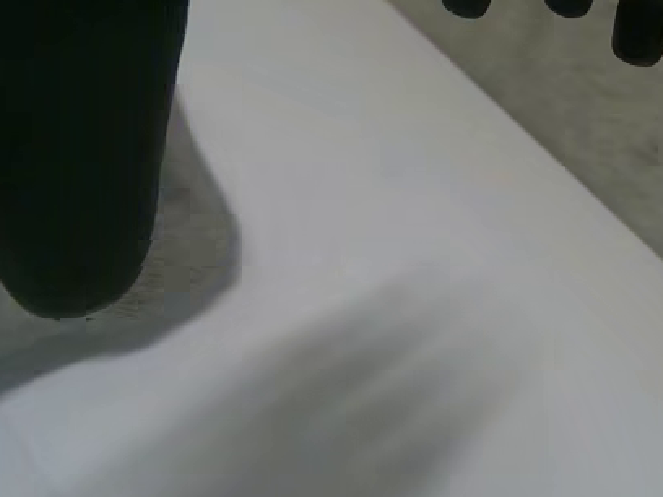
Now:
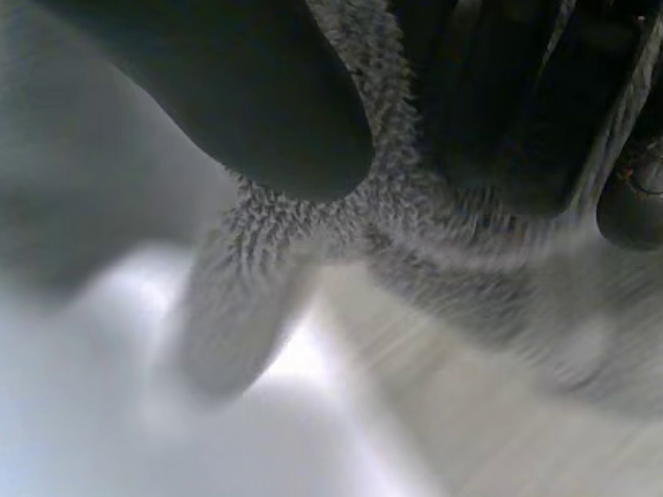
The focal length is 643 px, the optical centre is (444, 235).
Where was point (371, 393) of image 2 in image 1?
[470, 97]
